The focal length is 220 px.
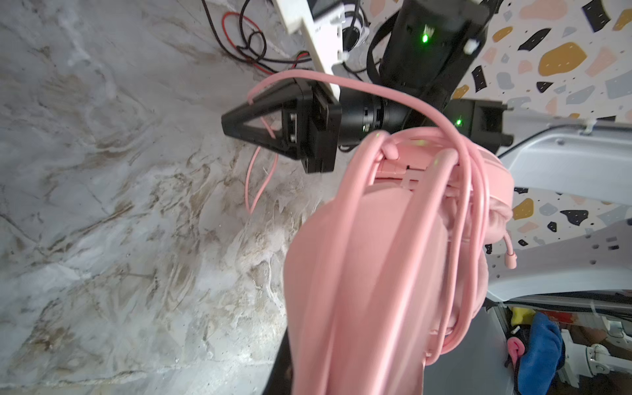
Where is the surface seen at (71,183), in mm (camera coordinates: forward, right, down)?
(239, -258, -25)

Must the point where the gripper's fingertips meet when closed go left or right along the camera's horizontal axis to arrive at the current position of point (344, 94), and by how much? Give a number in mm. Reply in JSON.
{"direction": "right", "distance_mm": 33}

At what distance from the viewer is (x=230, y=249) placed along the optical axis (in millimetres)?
314

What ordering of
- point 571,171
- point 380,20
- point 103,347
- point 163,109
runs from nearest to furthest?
1. point 571,171
2. point 103,347
3. point 163,109
4. point 380,20

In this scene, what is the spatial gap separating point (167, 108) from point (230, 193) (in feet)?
0.441

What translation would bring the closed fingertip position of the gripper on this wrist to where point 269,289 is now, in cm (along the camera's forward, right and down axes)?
(24.0, -6.3, 6.4)

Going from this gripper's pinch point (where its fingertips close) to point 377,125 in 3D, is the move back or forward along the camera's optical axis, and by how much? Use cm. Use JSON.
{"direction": "forward", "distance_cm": 13.6}

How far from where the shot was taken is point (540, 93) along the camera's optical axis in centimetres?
50.1

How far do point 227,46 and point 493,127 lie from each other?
1.314 ft

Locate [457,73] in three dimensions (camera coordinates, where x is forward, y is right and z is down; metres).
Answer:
(0.184, 0.120, -0.104)

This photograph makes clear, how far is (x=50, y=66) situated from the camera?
248 mm

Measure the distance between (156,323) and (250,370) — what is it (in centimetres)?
13.2

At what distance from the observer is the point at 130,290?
0.812 ft

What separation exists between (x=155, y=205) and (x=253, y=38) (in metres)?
0.330

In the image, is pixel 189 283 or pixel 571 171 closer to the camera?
pixel 571 171

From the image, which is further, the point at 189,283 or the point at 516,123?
the point at 189,283

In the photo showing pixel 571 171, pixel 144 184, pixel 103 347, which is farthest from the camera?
pixel 144 184

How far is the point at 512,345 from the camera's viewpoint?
0.702 metres

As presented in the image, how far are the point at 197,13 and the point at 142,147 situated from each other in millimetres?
234

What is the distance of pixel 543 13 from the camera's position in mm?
457

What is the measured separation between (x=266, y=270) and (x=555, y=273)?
39.0 cm

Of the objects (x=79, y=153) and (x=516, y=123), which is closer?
(x=516, y=123)

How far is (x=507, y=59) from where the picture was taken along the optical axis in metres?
0.515

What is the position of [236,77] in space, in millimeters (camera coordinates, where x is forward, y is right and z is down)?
(373, -126, -204)

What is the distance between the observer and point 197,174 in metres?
0.309

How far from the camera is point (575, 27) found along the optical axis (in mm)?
439

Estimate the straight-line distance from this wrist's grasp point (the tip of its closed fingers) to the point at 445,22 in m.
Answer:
0.209
